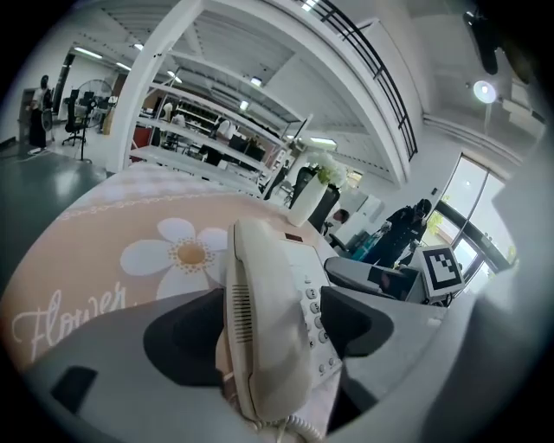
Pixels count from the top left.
Okay, how far behind the point at (183, 156) does the point at (346, 147) sit? Report lengths in m. Answer in a sentence.
=> That's about 1.80 m.
Range to the point at (248, 187)? Report lengths in m. Tell me briefly.
=> 1.91 m or so.
the point at (194, 160) vs the point at (211, 145), which is further away
Tell me briefly.
=> the point at (194, 160)
Depth-wise, which is further back, the point at (334, 137) or the point at (170, 146)? Answer in a sentence.
=> The point at (334, 137) is farther.
